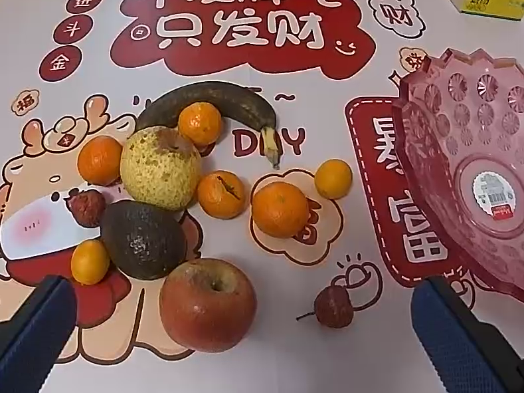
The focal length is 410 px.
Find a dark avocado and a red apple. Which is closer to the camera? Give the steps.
Dark avocado: at (144, 240), depth ≈ 28.8 cm
Red apple: at (207, 296), depth ≈ 25.6 cm
Compare the depths: 25.6 < 28.8
Answer: red apple
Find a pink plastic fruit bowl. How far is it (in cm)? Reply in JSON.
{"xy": [506, 167], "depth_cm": 37.3}
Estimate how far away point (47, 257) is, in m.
0.321
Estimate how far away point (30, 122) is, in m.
0.403
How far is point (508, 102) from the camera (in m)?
0.381
